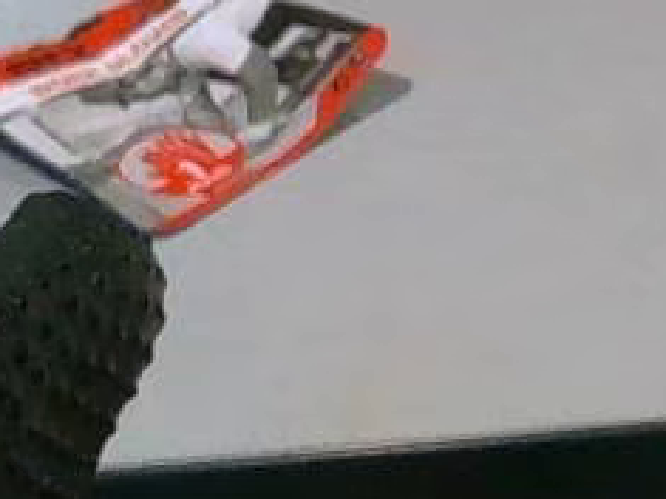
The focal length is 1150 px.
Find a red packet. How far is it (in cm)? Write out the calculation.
Position in the image: (168, 97)
Endpoints: (38, 166), (364, 21)
Span in the image = sqrt((364 - 38)^2 + (166 - 21)^2) = 357 px
True span: about 7.8 cm
Distance = focal length * true span / span in the image = 1150 * 7.8 / 357 = 25.1 cm
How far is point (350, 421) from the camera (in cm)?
17.7
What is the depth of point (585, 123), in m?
0.239
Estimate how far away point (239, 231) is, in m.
0.224
